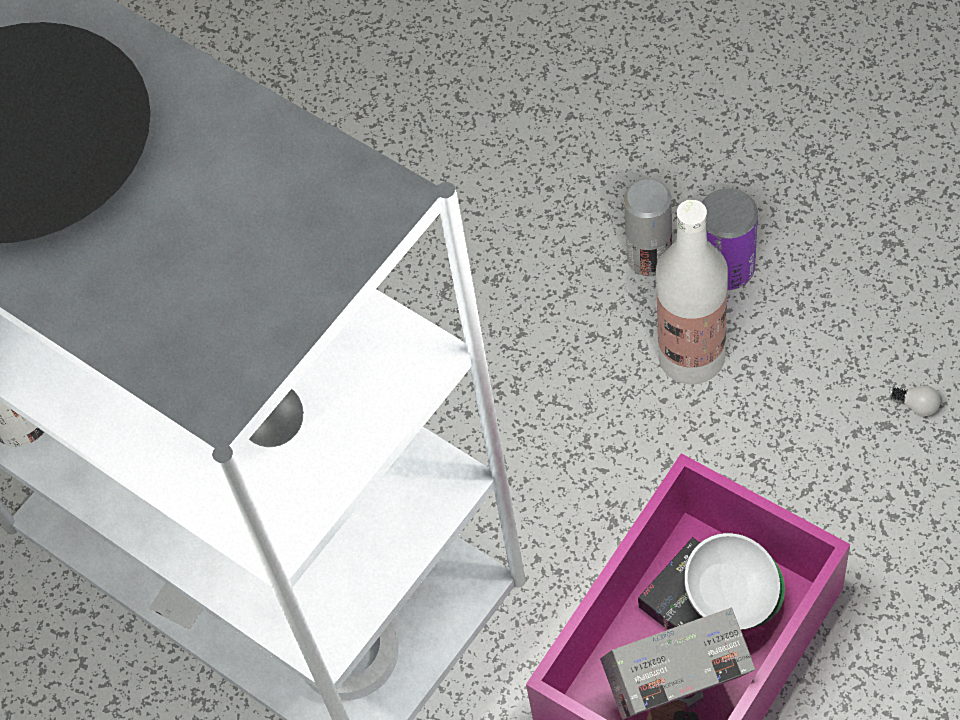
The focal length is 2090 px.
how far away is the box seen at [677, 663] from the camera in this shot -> Its depth is about 2.04 m.
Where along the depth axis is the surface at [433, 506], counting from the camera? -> It's roughly 2.03 m from the lens.
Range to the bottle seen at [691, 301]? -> Its depth is about 2.20 m.
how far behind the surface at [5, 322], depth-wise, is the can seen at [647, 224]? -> About 0.46 m further away.
